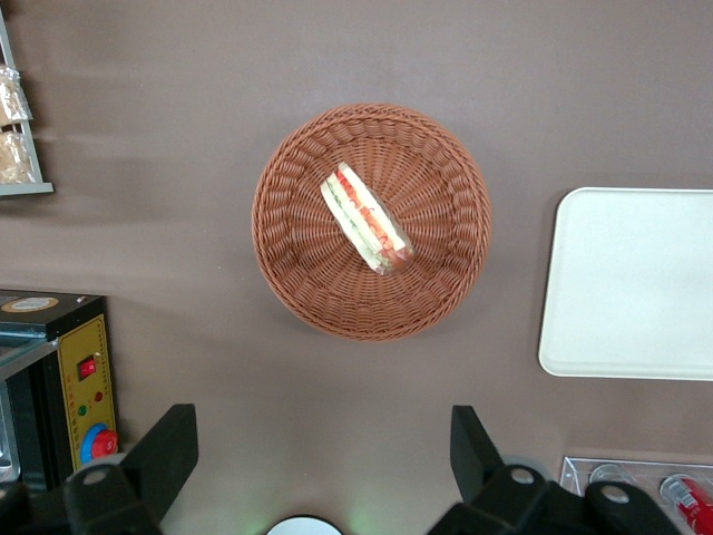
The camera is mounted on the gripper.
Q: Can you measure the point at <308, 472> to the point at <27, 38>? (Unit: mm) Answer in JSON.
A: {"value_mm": 714}
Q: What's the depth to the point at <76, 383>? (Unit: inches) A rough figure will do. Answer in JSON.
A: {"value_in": 22}
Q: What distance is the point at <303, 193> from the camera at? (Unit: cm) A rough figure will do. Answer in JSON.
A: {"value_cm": 56}
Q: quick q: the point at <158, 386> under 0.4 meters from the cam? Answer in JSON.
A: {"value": false}
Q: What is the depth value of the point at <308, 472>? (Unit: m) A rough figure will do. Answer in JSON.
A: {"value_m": 0.69}
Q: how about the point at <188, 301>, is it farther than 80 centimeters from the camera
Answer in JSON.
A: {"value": false}
